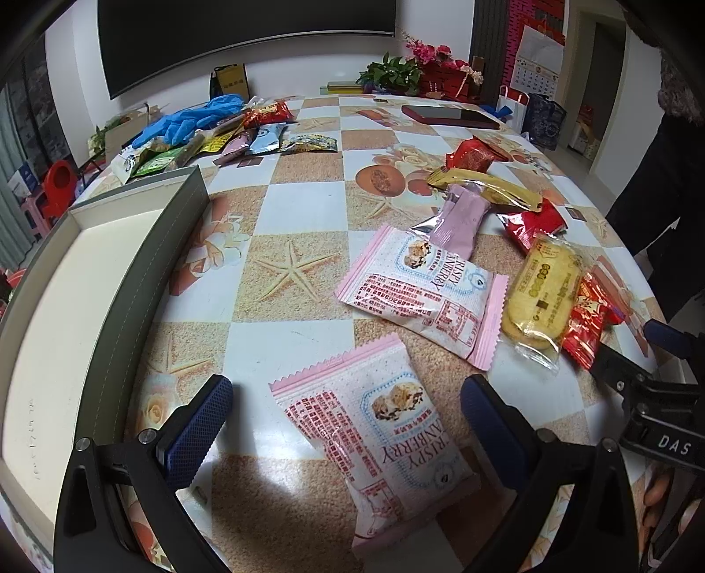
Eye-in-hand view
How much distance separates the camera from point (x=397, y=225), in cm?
approx. 15.7 cm

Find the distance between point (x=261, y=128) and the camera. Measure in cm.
approx. 23.9 cm

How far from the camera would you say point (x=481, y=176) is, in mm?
approx. 170 mm

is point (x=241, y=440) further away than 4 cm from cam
yes

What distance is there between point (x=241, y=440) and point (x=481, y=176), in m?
approx. 0.219 m

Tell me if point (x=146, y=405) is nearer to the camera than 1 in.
no

